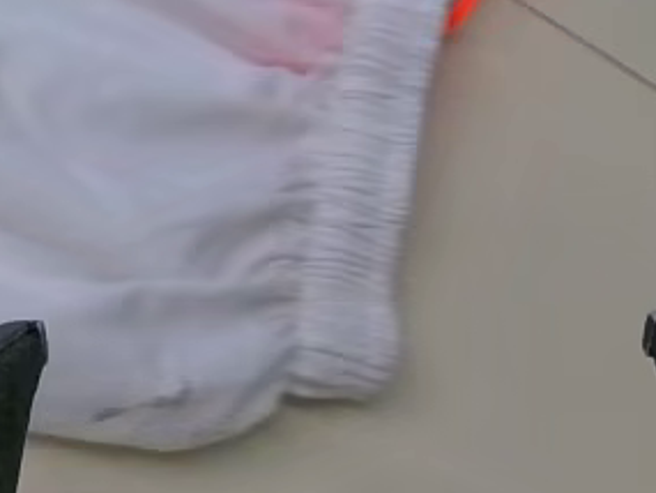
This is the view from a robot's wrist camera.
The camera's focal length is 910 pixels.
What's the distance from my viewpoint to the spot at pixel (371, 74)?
24.2 centimeters
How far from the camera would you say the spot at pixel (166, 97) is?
21.8 centimeters
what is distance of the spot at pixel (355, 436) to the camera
20.6 centimeters
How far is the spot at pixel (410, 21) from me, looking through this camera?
25.3 centimeters
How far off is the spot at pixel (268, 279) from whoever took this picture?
21.6 centimeters
